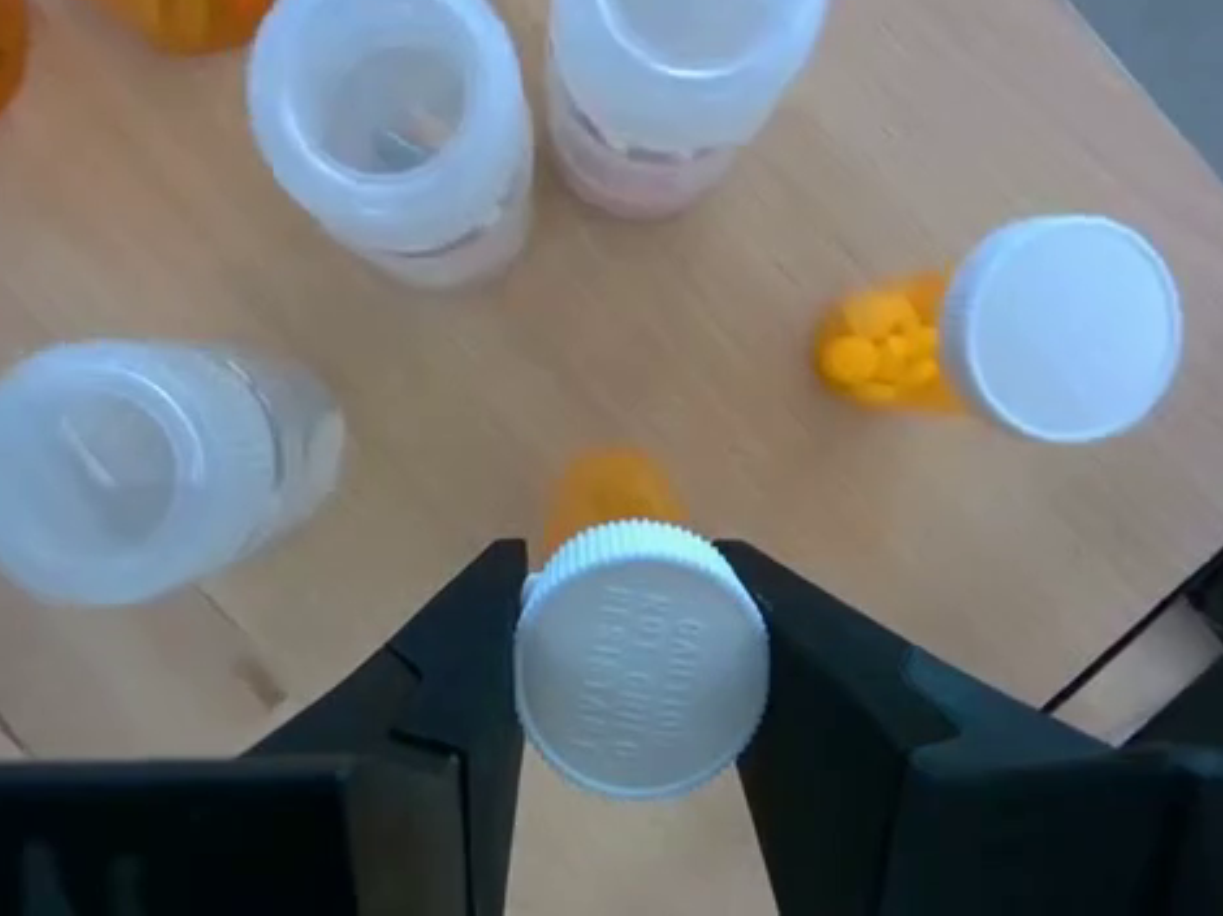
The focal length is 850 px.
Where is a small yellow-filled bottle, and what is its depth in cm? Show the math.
Pixel: (1060, 331)
Opposite edges: (996, 230), (996, 422)
Size in the image = 422 - 230 = 192 px
Real size ≈ 2.3 cm
Distance = focal length · real size / size in the image = 850 · 2.3 / 192 = 10.2 cm
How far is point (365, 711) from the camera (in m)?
0.06
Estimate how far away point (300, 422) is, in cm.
13.2
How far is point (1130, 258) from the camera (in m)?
0.09
